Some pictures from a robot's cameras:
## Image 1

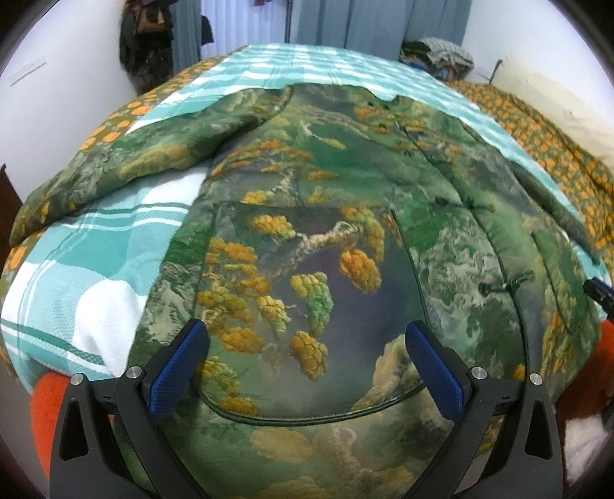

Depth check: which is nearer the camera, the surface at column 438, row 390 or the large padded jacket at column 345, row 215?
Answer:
The surface at column 438, row 390
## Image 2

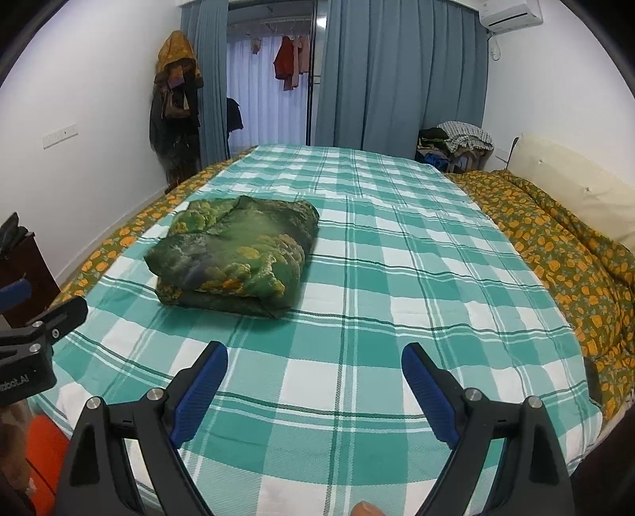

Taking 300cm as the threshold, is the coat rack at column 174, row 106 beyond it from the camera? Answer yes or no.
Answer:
No
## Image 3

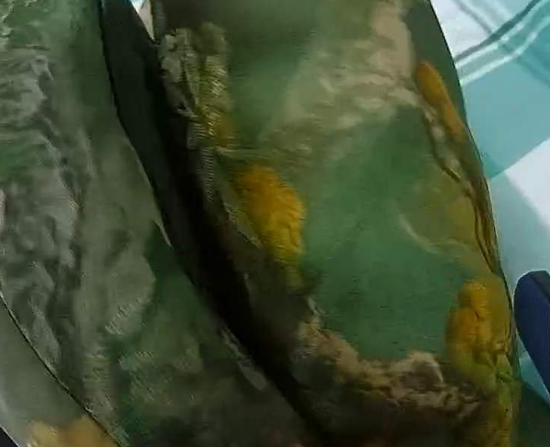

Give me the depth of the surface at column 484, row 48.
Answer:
30.2cm
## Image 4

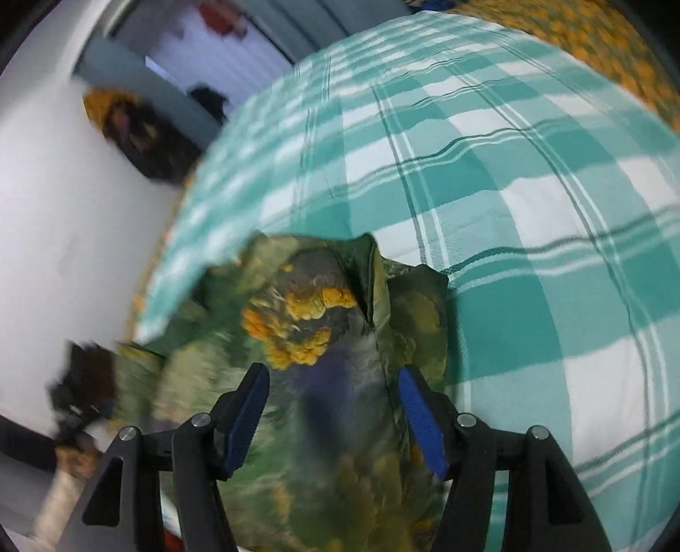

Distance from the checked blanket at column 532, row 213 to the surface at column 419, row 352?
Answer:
16.5cm
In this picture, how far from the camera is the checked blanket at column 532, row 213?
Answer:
19.2cm
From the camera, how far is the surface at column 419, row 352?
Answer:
15.6cm
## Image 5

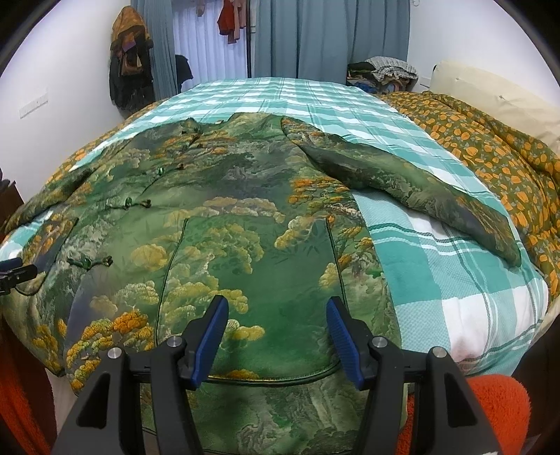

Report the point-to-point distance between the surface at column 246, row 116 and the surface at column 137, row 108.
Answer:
245.4cm
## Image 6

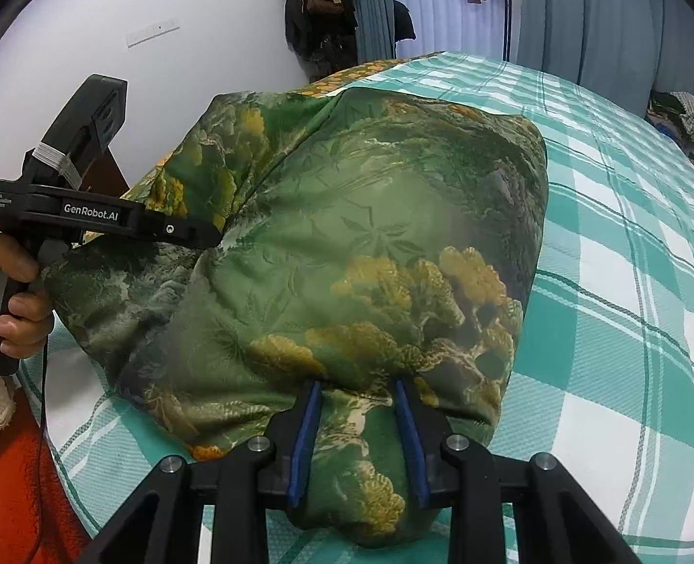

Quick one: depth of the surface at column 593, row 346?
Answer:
15.8cm
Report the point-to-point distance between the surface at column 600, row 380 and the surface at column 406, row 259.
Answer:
16.2cm
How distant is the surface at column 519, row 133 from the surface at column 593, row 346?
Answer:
17.6cm
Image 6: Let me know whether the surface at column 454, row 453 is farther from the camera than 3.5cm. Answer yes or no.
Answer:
Yes
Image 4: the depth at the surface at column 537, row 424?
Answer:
11.8cm
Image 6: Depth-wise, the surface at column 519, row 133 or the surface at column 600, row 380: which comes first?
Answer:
The surface at column 600, row 380
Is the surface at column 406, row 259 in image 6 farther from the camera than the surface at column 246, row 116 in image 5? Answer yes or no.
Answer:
No
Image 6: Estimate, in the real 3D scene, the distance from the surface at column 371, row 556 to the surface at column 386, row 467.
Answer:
6.8cm
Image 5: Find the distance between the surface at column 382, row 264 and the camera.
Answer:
20.2cm
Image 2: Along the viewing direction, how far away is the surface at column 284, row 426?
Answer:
26.4cm
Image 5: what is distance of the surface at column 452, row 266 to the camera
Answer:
20.2cm
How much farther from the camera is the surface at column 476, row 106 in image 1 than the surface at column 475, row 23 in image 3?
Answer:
51.0cm
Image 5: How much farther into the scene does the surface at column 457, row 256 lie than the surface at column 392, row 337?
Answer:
8.8cm
